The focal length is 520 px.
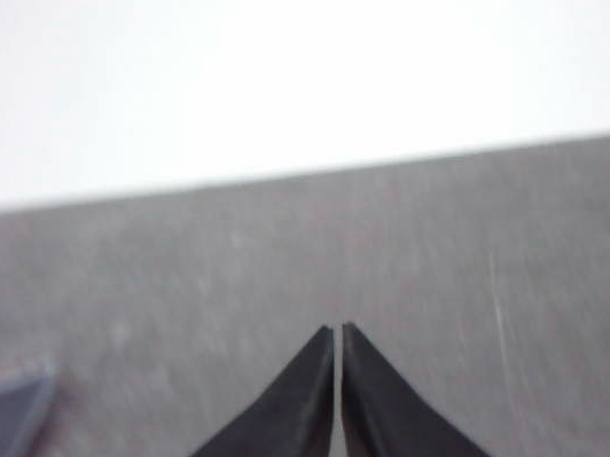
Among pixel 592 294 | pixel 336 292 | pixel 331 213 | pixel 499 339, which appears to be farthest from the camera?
pixel 331 213

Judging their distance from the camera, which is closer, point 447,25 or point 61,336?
point 61,336

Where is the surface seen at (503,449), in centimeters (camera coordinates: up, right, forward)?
(-13.0, 11.7, 30.2)

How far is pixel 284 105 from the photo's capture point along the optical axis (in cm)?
70.0

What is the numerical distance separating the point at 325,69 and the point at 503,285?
378mm

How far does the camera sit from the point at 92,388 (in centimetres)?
41.0

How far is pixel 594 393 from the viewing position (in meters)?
0.324

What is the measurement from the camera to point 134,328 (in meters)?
0.472

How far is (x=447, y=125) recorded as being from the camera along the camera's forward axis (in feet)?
2.293

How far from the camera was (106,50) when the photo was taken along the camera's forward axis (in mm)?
680

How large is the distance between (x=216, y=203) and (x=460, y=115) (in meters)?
0.350

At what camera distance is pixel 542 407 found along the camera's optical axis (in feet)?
1.058

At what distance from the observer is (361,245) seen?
1.761ft

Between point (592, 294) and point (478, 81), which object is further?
point (478, 81)

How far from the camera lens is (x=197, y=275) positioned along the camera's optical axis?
0.536 meters

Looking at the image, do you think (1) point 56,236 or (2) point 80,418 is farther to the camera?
(1) point 56,236

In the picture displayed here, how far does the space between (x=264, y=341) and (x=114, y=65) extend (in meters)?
0.456

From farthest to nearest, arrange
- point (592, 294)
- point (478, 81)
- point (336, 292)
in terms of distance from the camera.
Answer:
point (478, 81)
point (336, 292)
point (592, 294)

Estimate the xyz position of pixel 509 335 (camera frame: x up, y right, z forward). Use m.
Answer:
(-0.080, 0.154, 0.385)

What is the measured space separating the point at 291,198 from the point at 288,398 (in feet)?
1.921

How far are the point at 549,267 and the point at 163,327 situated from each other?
1.133 feet

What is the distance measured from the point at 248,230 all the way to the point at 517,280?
11.94 inches

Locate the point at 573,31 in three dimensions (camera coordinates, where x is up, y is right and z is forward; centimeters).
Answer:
(24.7, 33.6, 62.9)
